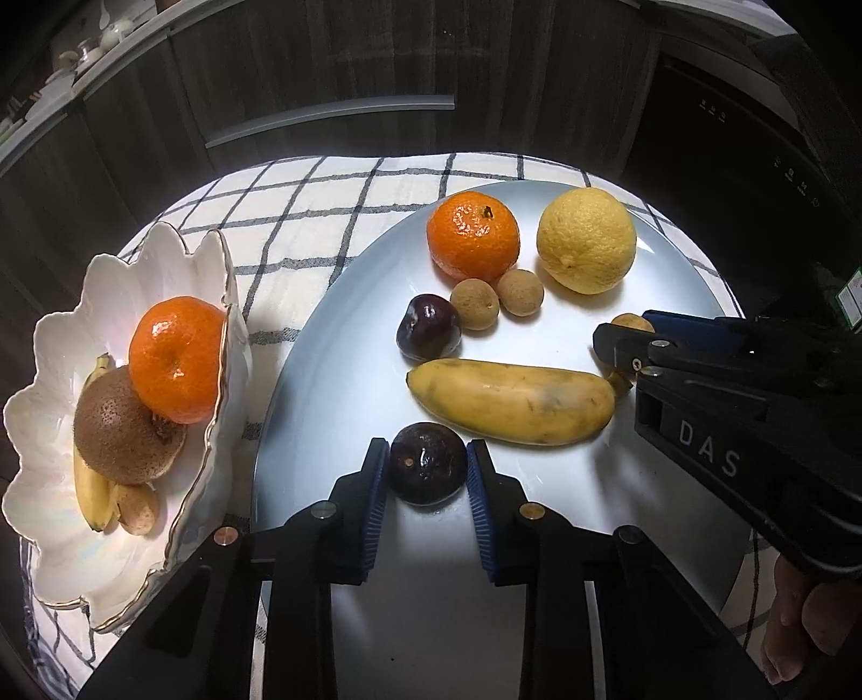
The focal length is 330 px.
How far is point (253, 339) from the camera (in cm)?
16.4
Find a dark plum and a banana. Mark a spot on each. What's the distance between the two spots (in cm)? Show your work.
Dark plum: pixel (428, 334), depth ≈ 13.3 cm
Banana: pixel (512, 401), depth ≈ 11.4 cm
Difference across the image ≈ 3.9 cm
Depth difference = 13.3 - 11.4 = 1.9 cm
Straight-line distance = sqrt(difference across the image^2 + depth difference^2) = sqrt(3.9^2 + 1.9^2) = 4.3 cm
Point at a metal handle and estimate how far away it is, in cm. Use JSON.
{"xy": [331, 110], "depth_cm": 51.9}
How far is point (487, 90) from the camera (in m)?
0.485
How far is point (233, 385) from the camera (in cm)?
9.2
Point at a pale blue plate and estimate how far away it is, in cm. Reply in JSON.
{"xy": [334, 377], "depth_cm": 13.5}
